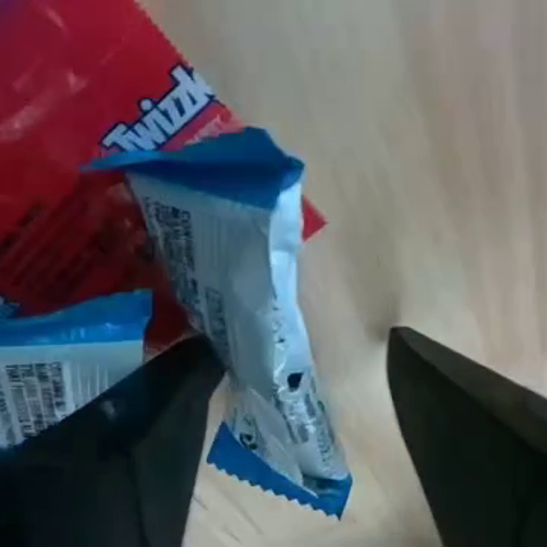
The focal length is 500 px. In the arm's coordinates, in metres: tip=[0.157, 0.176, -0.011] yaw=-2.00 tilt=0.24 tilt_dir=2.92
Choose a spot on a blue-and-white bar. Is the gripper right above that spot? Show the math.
Blue-and-white bar: pixel (236, 379)
Where the gripper would land: (313, 355)
Offset right in the picture ≈ -0.016 m
Offset up in the picture ≈ 0.011 m (measured in the arm's xy plane; from this camera angle, the point appears below the landing spot)
Picture right, in the arm's axes = (cos(yaw), sin(yaw)) = (cos(-2.00), sin(-2.00)) = (-0.416, -0.909)
Picture up, in the arm's axes = (-sin(yaw), cos(yaw)) = (0.909, -0.416)
Move = offset right · picture right + offset up · picture up = -0.016 · (-0.416, -0.909) + 0.011 · (0.909, -0.416) = (0.017, 0.010) m
Target = tip + move = (0.157, 0.176) + (0.017, 0.010) = (0.174, 0.186) m
Length of the move = √(0.017² + 0.010²) = 0.01972 m
Lined up (within 0.02 m)? 0.01972 < 0.02, so yes
